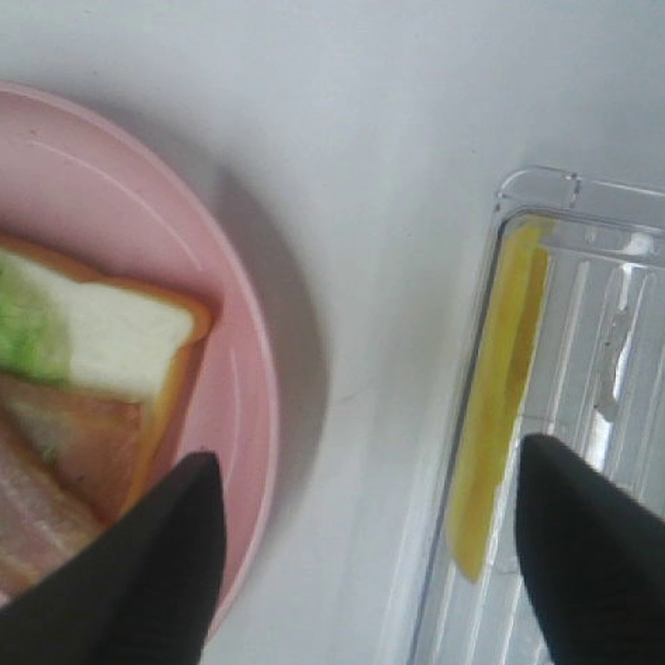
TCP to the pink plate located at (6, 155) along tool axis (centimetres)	13.4
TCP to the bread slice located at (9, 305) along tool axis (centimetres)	10.0
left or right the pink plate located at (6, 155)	left
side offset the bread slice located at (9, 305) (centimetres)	left 10.2
